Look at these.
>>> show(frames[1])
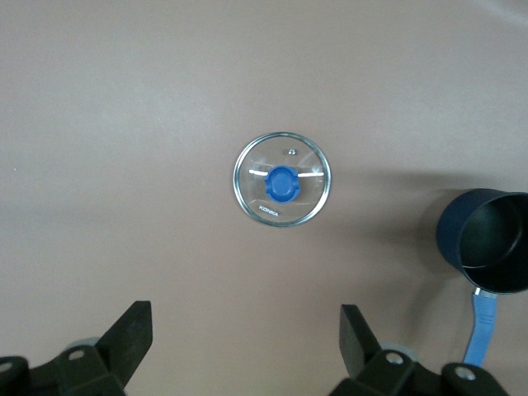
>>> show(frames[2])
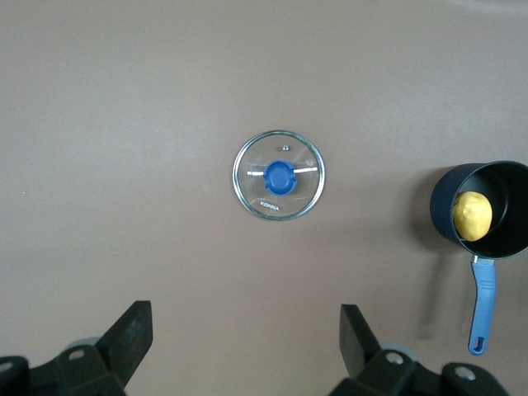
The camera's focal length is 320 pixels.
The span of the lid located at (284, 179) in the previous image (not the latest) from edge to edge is 17 centimetres.
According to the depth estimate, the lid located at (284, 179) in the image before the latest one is 52 centimetres from the camera.
